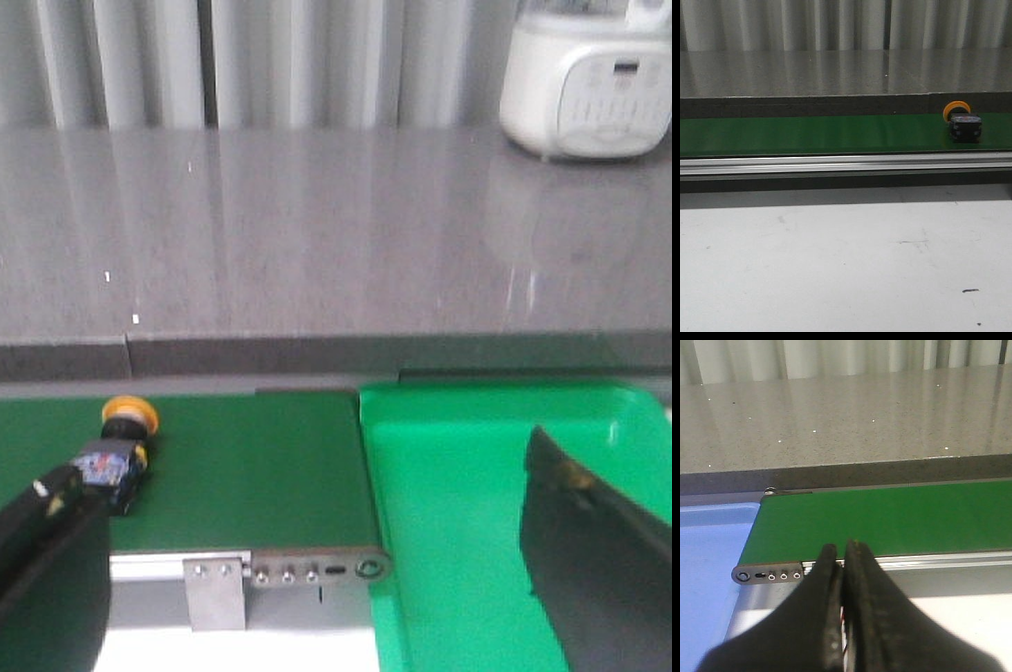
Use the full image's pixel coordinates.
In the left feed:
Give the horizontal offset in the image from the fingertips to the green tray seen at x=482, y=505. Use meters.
right by 0.137
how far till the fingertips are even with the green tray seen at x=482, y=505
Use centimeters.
34.9
